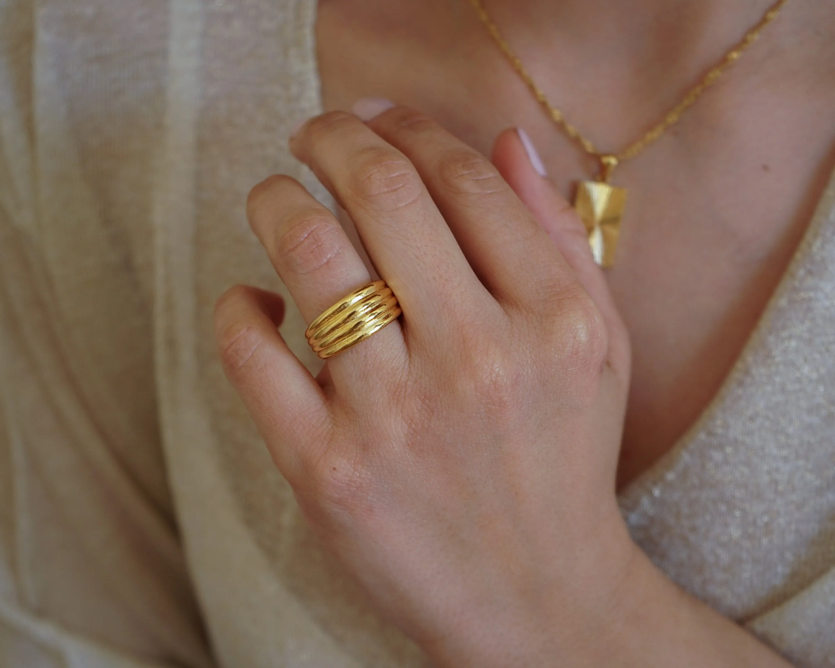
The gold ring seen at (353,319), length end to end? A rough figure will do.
2cm

